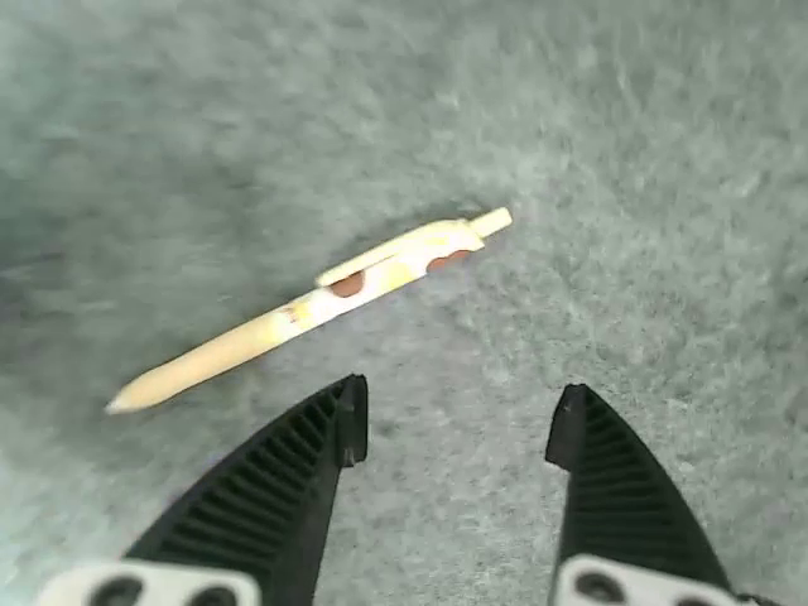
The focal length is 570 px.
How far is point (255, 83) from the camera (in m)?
0.161
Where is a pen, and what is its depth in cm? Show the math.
Pixel: (317, 304)
Edge pixels: (110, 402), (506, 209)
Apparent span = sqrt((506 - 110)**2 + (402 - 209)**2) = 441 px
True span ~ 15.2 cm
Distance from the camera = focal length * true span / apparent span = 570 * 15.2 / 441 = 19.6 cm
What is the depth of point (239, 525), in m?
0.087
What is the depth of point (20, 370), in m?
0.196
